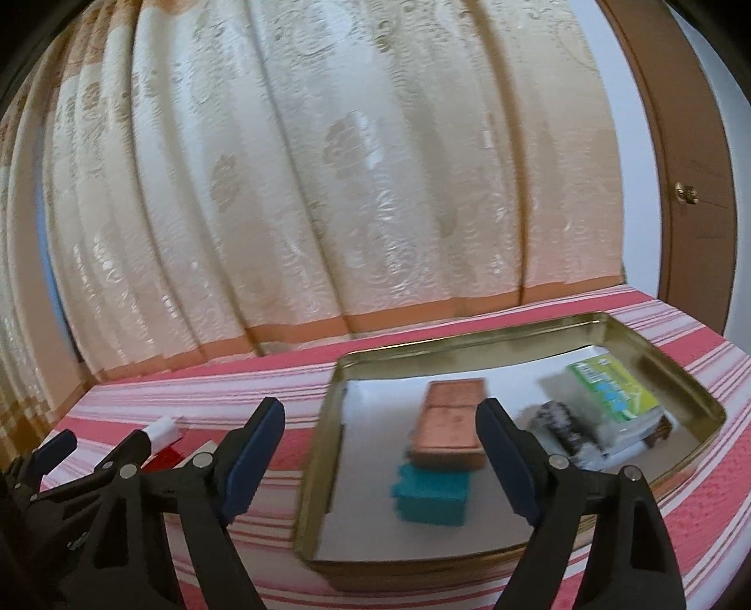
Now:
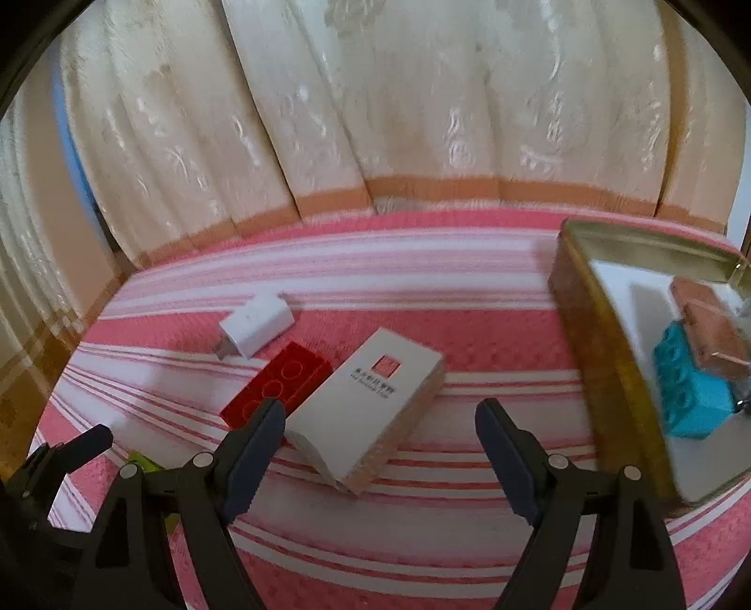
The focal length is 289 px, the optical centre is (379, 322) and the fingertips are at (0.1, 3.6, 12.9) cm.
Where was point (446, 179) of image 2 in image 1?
[300, 325]
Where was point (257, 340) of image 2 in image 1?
[156, 447]
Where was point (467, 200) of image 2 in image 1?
[321, 338]
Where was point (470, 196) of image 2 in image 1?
[322, 336]
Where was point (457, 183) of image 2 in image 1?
[309, 327]
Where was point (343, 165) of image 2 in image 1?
[227, 320]
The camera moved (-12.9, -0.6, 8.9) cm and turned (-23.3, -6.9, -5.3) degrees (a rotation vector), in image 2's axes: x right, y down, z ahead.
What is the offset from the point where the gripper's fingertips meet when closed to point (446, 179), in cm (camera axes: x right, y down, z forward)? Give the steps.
Match in image 1: (300, 325)
Lens distortion: too large to triangulate
Depth ≈ 28.8 cm
Right of the camera ≈ 7.5 cm
Down from the camera ≈ -16.0 cm
From the fingertips = (right, down, depth) - fingertips = (7.5, -16.0, 28.8) - (0.1, 3.6, 12.9) = (7.4, -19.6, 15.9) cm
Between the fingers? no
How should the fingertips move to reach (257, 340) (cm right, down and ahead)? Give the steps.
Match in image 1: (156, 447)
Lens distortion: too large to triangulate
Depth ≈ 18.6 cm
Right of the camera ≈ -8.3 cm
Down from the camera ≈ 1.2 cm
From the fingertips = (right, down, depth) - fingertips = (-8.3, 1.2, 18.6) - (0.1, 3.6, 12.9) = (-8.4, -2.4, 5.7) cm
Between the fingers? no
